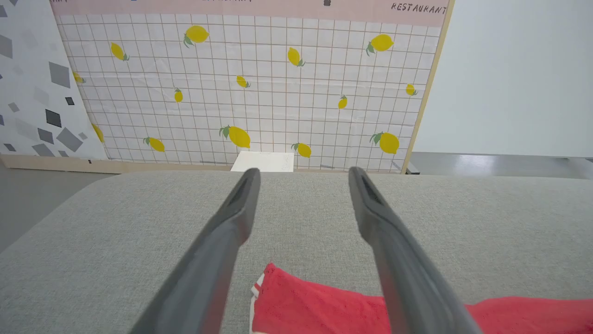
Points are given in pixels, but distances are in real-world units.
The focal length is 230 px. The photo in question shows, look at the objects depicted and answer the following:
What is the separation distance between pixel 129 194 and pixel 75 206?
0.076 metres

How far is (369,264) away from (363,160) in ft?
2.440

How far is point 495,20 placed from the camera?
84.0 cm

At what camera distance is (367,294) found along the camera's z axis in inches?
8.13

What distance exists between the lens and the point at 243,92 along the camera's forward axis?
0.813 meters

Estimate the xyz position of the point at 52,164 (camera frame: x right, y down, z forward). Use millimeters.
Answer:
(-1117, 33, 996)

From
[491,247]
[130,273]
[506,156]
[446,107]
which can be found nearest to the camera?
[130,273]

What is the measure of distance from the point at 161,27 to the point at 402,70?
2.640 ft

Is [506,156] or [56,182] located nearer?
[56,182]

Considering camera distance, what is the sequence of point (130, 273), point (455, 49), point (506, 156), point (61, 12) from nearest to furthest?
1. point (130, 273)
2. point (61, 12)
3. point (455, 49)
4. point (506, 156)

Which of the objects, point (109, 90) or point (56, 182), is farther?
point (56, 182)

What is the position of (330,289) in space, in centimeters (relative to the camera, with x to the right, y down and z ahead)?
(3.2, 11.5, 19.6)

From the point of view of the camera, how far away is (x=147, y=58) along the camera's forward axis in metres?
0.757

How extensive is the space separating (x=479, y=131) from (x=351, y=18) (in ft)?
2.805

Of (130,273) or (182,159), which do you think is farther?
(182,159)

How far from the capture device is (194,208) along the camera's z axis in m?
0.312

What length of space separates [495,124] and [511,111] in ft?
0.280

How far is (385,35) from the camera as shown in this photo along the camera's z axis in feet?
2.356

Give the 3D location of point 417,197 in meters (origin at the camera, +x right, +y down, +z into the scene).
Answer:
(0.190, 0.061, 0.344)

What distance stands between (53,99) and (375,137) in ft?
4.128

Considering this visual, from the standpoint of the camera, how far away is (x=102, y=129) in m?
0.900

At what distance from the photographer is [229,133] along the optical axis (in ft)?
2.944

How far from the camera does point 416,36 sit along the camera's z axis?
2.353 feet
